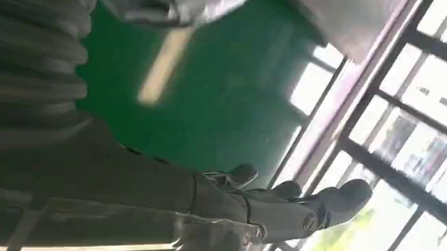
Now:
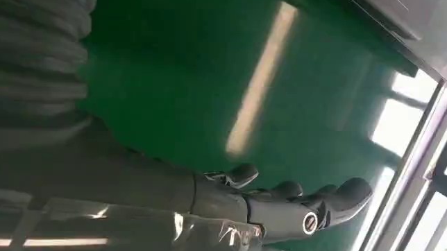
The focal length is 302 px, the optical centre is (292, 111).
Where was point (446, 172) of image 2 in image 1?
[350, 136]
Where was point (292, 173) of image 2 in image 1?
[204, 127]
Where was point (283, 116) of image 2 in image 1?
[197, 75]
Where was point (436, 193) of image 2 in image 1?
[340, 153]
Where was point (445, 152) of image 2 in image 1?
[352, 118]
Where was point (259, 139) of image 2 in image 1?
[172, 94]
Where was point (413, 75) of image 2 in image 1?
[322, 48]
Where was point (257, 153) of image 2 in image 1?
[170, 107]
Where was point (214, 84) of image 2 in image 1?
[128, 40]
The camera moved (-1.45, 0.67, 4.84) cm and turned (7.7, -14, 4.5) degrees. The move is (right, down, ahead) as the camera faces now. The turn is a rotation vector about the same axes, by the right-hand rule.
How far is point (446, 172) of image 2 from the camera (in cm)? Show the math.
Same point in image 1: (350, 136)
Lens distortion: small
Corrected for the turn = (350, 136) rotated by (-7.7, 14, -4.5) degrees = (438, 173)
Disparity in x = 438 - 446 = -8 px, too small to triangulate
Depth by eye ≈ 193.7 cm
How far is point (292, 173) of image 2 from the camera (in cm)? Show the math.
Same point in image 1: (204, 127)
Lens distortion: small
Corrected for the turn = (204, 127) rotated by (-7.7, 14, -4.5) degrees = (282, 171)
Disparity in x = 282 - 292 = -10 px
Pixels from centre = 282 - 292 = -10 px
Depth = (focal length * move right - pixels from centre * move ahead) / disparity = (302 * (-1.45) - (-10) * 4.84) / (-10) = (-437.9 - (-48.4)) / (-10) = -389.5 / (-10) = 39.0 cm
